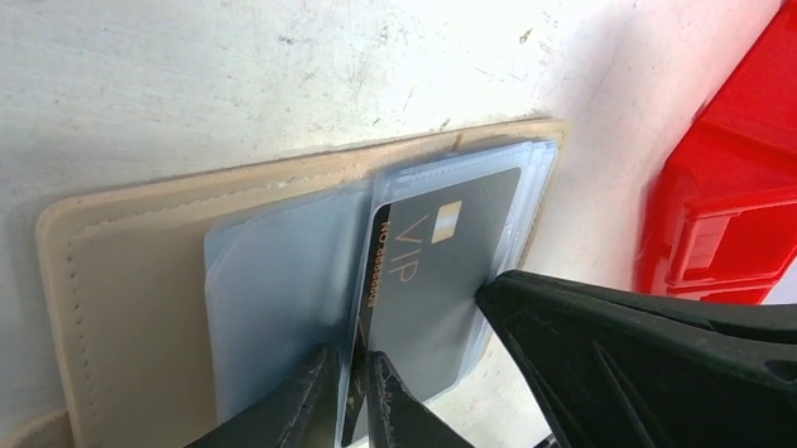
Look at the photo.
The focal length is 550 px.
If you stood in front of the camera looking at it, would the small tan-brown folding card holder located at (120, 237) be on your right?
yes
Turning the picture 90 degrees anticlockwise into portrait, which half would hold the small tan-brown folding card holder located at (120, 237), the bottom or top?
bottom
